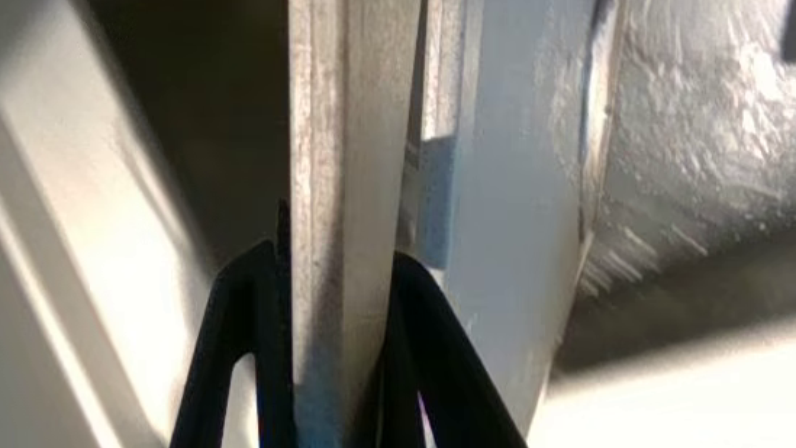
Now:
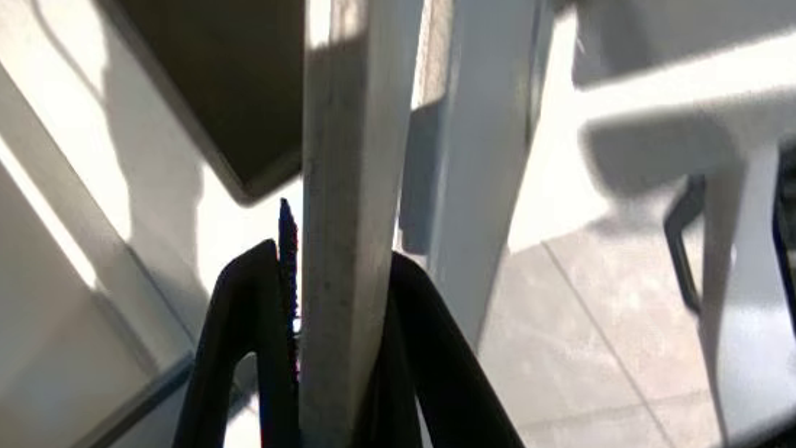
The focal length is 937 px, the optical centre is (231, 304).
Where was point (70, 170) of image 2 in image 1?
[129, 382]
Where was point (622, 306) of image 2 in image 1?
out of view
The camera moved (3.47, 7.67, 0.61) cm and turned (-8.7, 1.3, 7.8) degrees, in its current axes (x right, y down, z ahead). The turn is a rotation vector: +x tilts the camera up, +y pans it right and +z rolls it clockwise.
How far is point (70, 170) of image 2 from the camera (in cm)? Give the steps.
In image 1: (129, 382)
Lens distortion: small
Corrected for the turn = (129, 382) rotated by (8.7, -1.3, -7.8) degrees = (110, 254)
Disparity in y = 254 - 170 = 84 px
Pixels from centre = 254 - 304 = -50 px
Depth = (focal length * move down - pixels from centre * move ahead) / disparity = (937 * 7.67 - (-50) * 0.61) / 84 = (7186.79 - (-30.5)) / 84 = 7217.29 / 84 = 85.9 cm
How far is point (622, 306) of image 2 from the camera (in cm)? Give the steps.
In image 1: out of view, so can't triangulate
Depth by eye ~ 176.1 cm
